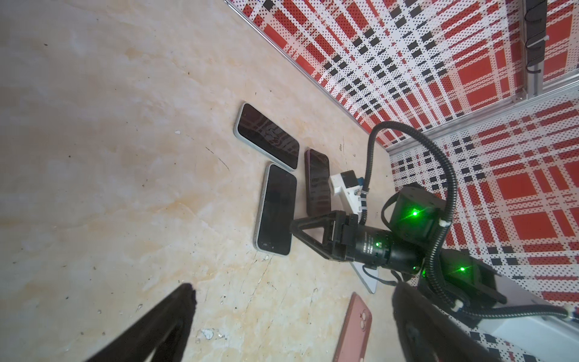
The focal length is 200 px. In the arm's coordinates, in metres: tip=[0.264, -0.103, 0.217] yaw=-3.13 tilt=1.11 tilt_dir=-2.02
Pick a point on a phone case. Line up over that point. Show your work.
Phone case: pixel (356, 332)
Going straight down, the gripper lands at: (168, 293)
Error right in the image ~ 0.377 m
Error up in the image ~ -0.075 m
Image right, in the arm's axes = (cos(yaw), sin(yaw)) = (cos(-3.13), sin(-3.13)) = (-1.000, -0.012)
Image up, in the arm's axes = (-sin(yaw), cos(yaw)) = (0.012, -1.000)
Move = error right * image right + error up * image up = 0.377 * (-1.000, -0.012) + (-0.075) * (0.012, -1.000) = (-0.378, 0.070) m
New position = tip + move = (0.264, -0.103) + (-0.378, 0.070) = (-0.114, -0.033) m
Length of the move = sqrt((-0.378)**2 + 0.070**2) = 0.384 m
Lined up to begin with (within 0.02 m)? 0.384 >= 0.02, so no
